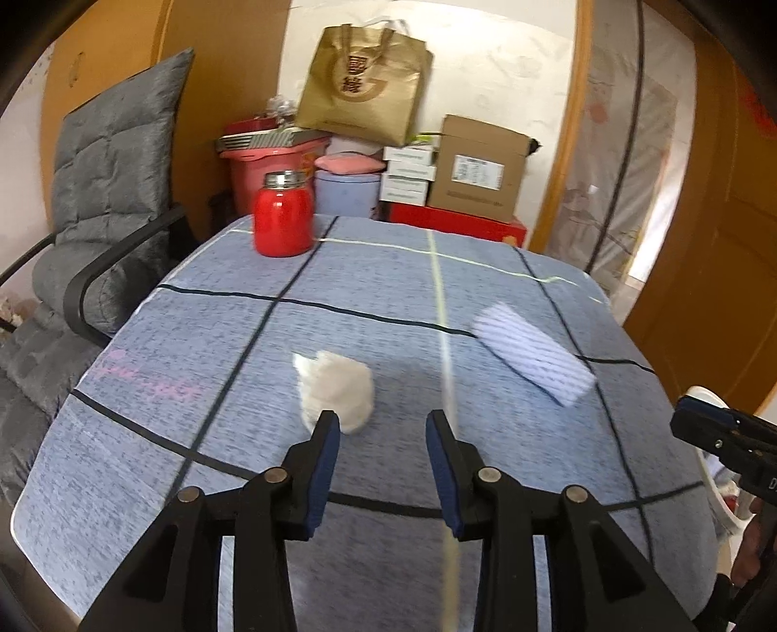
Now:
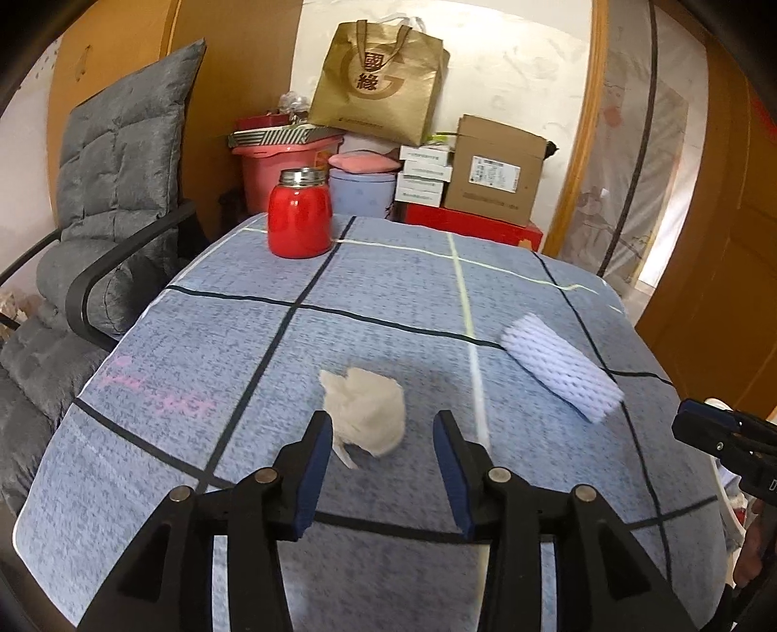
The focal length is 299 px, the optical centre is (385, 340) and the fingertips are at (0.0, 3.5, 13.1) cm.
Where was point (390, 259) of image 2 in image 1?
[369, 256]
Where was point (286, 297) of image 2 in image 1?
[269, 293]
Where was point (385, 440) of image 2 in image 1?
[353, 419]
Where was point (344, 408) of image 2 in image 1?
[316, 389]
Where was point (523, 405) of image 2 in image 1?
[493, 389]
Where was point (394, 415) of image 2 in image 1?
[363, 397]
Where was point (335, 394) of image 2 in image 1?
[309, 377]
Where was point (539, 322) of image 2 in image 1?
[510, 310]
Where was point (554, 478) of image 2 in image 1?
[523, 458]
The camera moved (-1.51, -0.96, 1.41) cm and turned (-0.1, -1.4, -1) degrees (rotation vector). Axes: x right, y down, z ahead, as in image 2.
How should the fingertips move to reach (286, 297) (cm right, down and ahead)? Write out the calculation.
Match in image 1: (269, 293)
Lens distortion: small
Without the rotation = (269, 293) rotated by (0.1, 1.4, 1) degrees = (278, 291)
Parallax in x = 278 - 286 = -8 px, too small to triangulate
Depth by eye ≈ 26.4 cm
Right of the camera ≈ -9.1 cm
Down from the camera ≈ -3.9 cm
Offset = (right, down, depth) - fingertips = (-9.1, -3.9, 26.4) - (0.0, 3.5, 13.1) = (-9.1, -7.4, 13.3) cm
Between the fingers? no
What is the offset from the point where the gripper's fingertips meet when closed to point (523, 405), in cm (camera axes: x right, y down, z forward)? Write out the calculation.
Match in image 1: (493, 389)
Lens distortion: too large to triangulate
Depth by eye ≈ 20.1 cm
Right of the camera ≈ 10.2 cm
Down from the camera ≈ 4.8 cm
Offset = (right, down, depth) - fingertips = (10.2, 4.8, 20.1) - (0.0, 3.5, 13.1) = (10.2, 1.3, 7.0) cm
Between the fingers? no
